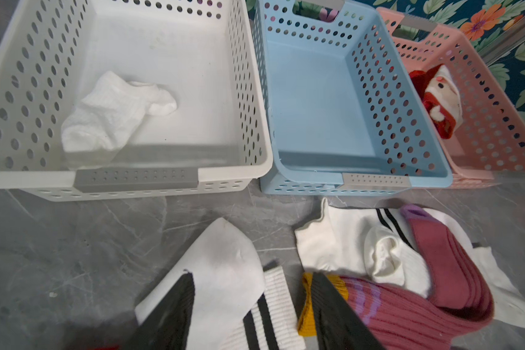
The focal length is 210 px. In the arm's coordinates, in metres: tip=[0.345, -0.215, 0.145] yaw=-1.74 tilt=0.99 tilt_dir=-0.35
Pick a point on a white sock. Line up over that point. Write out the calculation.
White sock: pixel (222, 262)
Spot straight below the gripper: (223, 284)
Gap right in the image ≈ -0.003 m
Gap up in the image ≈ 0.019 m
Image right, in the arm's axes = (cos(yaw), sin(yaw)) = (cos(-1.74), sin(-1.74)) = (-0.168, -0.986)
Image up, in the arm's axes = (-sin(yaw), cos(yaw)) = (0.986, -0.168)
Move = gap right × image right + gap up × image up = -0.003 × (-0.168, -0.986) + 0.019 × (0.986, -0.168) = (0.019, 0.000) m
Goal = tip + move = (0.345, -0.215) + (0.019, 0.000) = (0.364, -0.215) m
Length of the move = √(0.019² + 0.000²) = 0.019 m
Already lined up (within 0.02 m)? 0.019 < 0.02, so yes
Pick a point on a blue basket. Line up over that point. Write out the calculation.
Blue basket: pixel (353, 137)
Spot straight below the gripper: (223, 284)
Gap right in the image ≈ 0.194 m
Gap up in the image ≈ 0.193 m
Image right, in the arm's axes = (cos(yaw), sin(yaw)) = (cos(-1.74), sin(-1.74)) = (-0.168, -0.986)
Image up, in the arm's axes = (-sin(yaw), cos(yaw)) = (0.986, -0.168)
Move = gap right × image right + gap up × image up = 0.194 × (-0.168, -0.986) + 0.193 × (0.986, -0.168) = (0.158, -0.224) m
Goal = tip + move = (0.345, -0.215) + (0.158, -0.224) = (0.503, -0.439) m
Length of the move = √(0.158² + (-0.224)²) = 0.274 m
Already lined up (within 0.02 m)? 0.274 ≥ 0.02, so no
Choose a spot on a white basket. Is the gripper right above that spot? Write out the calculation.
White basket: pixel (169, 35)
Spot straight below the gripper: (223, 284)
Gap right in the image ≈ -0.106 m
Gap up in the image ≈ 0.310 m
Image right, in the arm's axes = (cos(yaw), sin(yaw)) = (cos(-1.74), sin(-1.74)) = (-0.168, -0.986)
Image up, in the arm's axes = (-sin(yaw), cos(yaw)) = (0.986, -0.168)
Move = gap right × image right + gap up × image up = -0.106 × (-0.168, -0.986) + 0.310 × (0.986, -0.168) = (0.323, 0.052) m
Goal = tip + move = (0.345, -0.215) + (0.323, 0.052) = (0.668, -0.163) m
Length of the move = √(0.323² + 0.052²) = 0.327 m
Lined up (within 0.02 m)? 0.327 ≥ 0.02, so no
